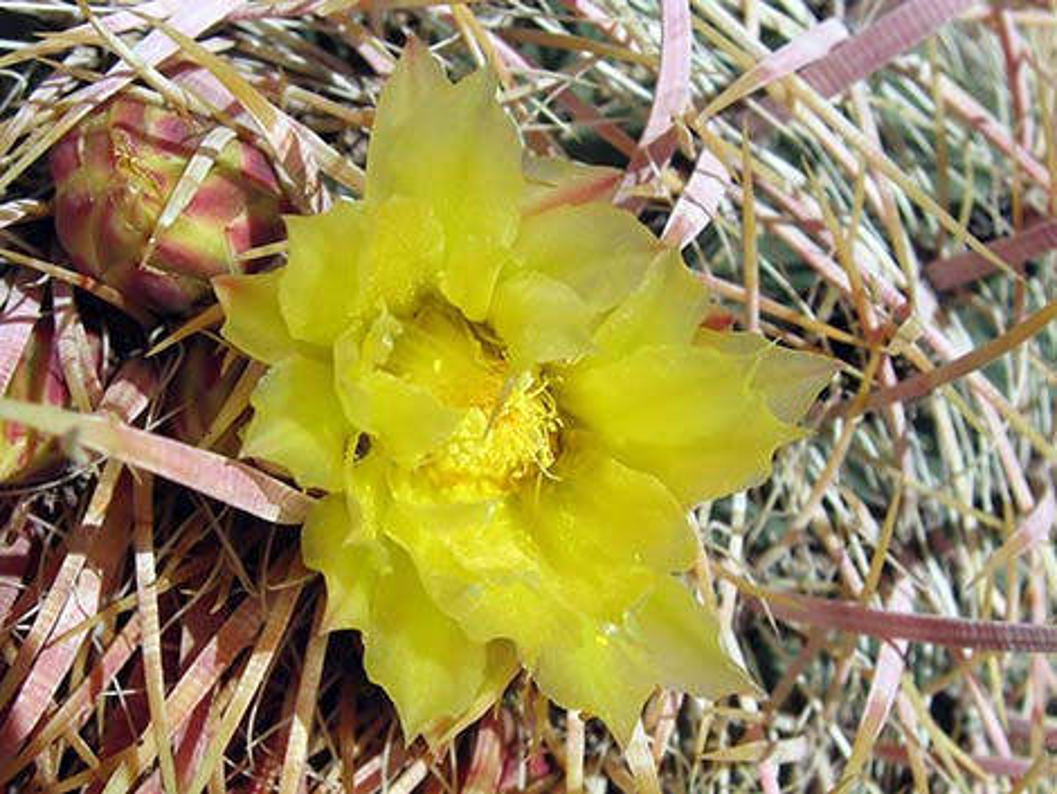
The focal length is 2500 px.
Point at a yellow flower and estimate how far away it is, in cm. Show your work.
Location: (507, 417)
Endpoints: (385, 93), (621, 734)
Size in the image = sqrt((621 - 385)**2 + (734 - 93)**2) = 683 px
True size ~ 5.9 cm
Depth = focal length * true size / size in the image = 2500 * 5.9 / 683 = 21.6 cm
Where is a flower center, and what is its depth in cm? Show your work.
Location: (484, 403)
Endpoints: (426, 304), (516, 486)
Size in the image = sqrt((516 - 426)**2 + (486 - 304)**2) = 203 px
True size ~ 1.8 cm
Depth = focal length * true size / size in the image = 2500 * 1.8 / 203 = 22.2 cm
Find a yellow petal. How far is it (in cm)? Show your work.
Location: (680, 417)
Endpoints: (563, 381), (797, 437)
Size in the image = sqrt((797 - 563)**2 + (437 - 381)**2) = 241 px
True size ~ 2.1 cm
Depth = focal length * true size / size in the image = 2500 * 2.1 / 241 = 21.8 cm
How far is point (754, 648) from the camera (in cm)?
26.9
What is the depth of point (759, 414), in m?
0.216
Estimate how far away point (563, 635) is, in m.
0.215
